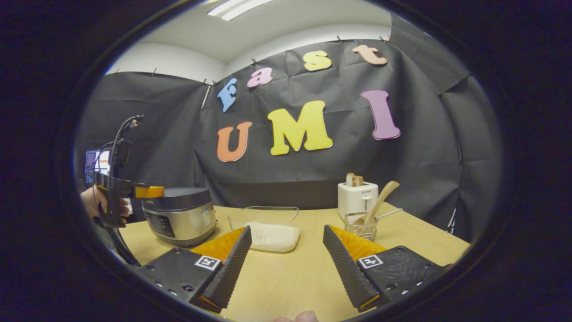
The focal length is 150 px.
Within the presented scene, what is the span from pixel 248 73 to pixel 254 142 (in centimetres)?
79.0

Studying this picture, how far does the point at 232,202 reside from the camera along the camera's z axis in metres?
1.025

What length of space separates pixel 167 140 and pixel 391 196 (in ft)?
5.427

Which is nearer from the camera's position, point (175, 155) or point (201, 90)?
point (175, 155)

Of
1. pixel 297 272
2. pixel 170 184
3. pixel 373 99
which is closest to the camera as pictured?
pixel 297 272

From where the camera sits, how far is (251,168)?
0.931 m

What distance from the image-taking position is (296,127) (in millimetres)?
800

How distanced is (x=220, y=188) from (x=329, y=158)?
833mm

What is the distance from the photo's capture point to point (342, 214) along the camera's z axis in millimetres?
580

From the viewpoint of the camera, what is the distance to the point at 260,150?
0.911 meters

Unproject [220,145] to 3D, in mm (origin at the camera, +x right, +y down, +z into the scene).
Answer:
(-494, -259, 1059)

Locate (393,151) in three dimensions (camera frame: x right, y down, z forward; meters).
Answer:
(0.558, -0.132, 0.588)

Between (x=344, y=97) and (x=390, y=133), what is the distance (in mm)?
341

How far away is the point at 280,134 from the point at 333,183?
17.38 inches

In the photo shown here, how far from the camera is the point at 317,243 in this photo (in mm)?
398

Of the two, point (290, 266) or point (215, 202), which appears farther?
point (215, 202)

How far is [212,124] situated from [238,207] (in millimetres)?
831

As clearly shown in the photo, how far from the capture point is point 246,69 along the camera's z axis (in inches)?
39.54

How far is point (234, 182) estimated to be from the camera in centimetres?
99.1

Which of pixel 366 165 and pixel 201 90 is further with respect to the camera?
pixel 201 90

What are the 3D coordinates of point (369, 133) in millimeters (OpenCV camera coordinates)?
(435, -234, 631)

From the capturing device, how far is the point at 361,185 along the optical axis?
1.645 feet

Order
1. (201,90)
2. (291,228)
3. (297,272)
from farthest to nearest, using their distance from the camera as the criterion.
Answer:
(201,90) > (291,228) > (297,272)
